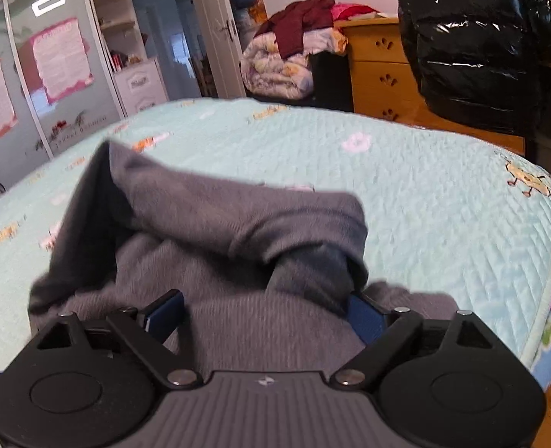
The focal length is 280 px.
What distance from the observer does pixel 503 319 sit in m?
0.109

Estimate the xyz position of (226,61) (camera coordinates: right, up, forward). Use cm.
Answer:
(-42.9, 144.4, 222.7)

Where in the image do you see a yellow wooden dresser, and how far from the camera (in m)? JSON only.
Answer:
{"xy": [377, 72], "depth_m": 0.986}

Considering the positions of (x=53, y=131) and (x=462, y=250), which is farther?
(x=53, y=131)

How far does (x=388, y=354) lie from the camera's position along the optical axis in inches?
2.54

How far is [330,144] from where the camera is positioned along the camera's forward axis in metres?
0.330

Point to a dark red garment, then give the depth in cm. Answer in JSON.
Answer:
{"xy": [290, 35], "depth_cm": 108.3}

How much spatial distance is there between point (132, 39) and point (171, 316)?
3080mm

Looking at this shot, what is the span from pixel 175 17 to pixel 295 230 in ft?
11.801

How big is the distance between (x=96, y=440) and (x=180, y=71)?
11.956 feet

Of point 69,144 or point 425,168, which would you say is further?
point 69,144

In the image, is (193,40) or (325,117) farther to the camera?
(193,40)

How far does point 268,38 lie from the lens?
118.3cm

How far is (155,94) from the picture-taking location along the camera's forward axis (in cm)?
204.4

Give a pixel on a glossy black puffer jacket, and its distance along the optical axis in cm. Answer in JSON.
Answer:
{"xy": [473, 41], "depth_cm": 37.4}

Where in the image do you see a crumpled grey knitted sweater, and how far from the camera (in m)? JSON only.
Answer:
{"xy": [228, 244], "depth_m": 0.126}

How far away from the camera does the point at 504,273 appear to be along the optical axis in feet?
0.438

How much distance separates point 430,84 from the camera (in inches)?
20.81

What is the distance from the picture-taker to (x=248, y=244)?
12.2 centimetres

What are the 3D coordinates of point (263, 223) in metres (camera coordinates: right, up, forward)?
(-0.005, 0.000, 0.121)

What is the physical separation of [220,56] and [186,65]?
1.001 meters
